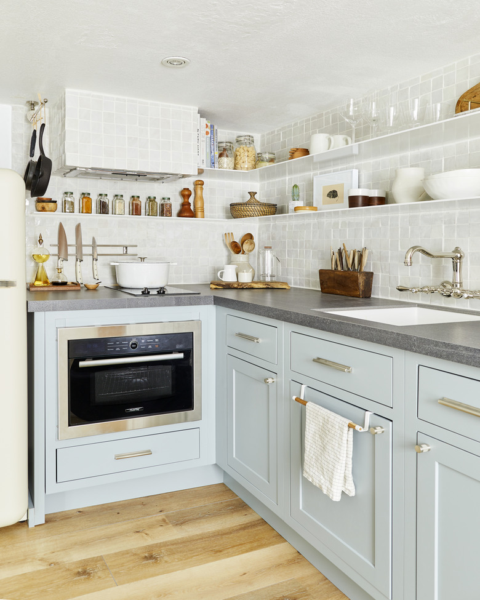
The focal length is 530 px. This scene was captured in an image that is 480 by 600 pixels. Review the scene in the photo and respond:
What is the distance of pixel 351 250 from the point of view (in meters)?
2.88

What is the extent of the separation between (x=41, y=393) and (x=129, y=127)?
1532 mm

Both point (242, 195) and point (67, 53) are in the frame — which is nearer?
point (67, 53)

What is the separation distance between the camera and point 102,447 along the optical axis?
246cm

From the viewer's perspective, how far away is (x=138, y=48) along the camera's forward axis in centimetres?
224

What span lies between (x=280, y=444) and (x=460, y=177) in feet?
4.12

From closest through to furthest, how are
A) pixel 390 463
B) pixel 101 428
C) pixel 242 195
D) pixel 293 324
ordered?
pixel 390 463
pixel 293 324
pixel 101 428
pixel 242 195

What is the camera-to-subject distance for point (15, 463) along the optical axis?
7.17 feet

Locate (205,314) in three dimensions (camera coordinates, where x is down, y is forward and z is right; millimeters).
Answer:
(75, 2686, -174)

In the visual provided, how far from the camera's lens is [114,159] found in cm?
291

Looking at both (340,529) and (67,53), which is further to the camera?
(67,53)

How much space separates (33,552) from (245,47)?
7.37 feet

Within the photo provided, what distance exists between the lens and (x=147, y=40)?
2.16m

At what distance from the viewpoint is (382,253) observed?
2691mm

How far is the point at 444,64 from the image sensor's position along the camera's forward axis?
2312mm

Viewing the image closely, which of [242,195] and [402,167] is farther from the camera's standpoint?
[242,195]

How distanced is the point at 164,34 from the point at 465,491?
1916mm

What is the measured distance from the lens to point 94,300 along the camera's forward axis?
94.2 inches

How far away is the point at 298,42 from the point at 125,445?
6.37 ft

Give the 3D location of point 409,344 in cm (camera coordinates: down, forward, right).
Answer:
(12, 146, 47)

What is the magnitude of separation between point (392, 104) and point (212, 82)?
92 centimetres

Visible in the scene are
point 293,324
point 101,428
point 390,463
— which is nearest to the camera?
point 390,463

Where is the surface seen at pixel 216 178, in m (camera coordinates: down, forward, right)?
(-0.83, 3.59, -0.16)
